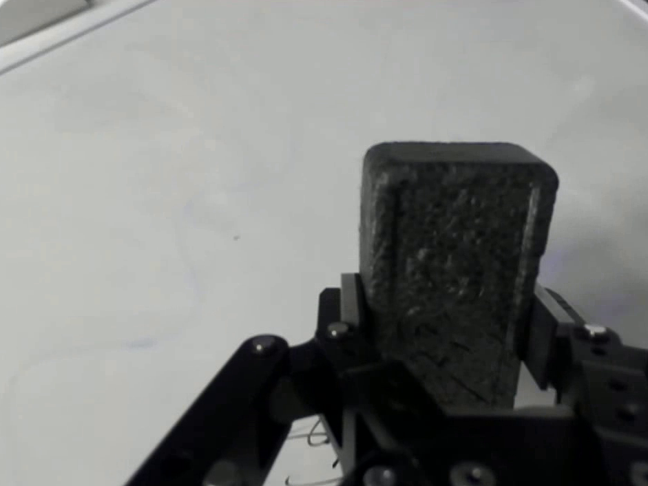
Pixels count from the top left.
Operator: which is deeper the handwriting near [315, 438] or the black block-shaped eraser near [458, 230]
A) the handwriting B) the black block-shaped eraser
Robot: A
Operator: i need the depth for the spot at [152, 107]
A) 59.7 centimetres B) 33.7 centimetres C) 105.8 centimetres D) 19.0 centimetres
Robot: B
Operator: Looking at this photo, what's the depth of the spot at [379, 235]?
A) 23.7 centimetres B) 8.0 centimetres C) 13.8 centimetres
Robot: C
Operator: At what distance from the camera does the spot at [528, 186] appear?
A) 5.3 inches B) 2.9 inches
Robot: A
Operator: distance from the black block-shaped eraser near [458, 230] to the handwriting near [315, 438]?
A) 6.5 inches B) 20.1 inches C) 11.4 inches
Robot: A
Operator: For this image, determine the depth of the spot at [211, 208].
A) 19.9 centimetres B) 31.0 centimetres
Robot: B
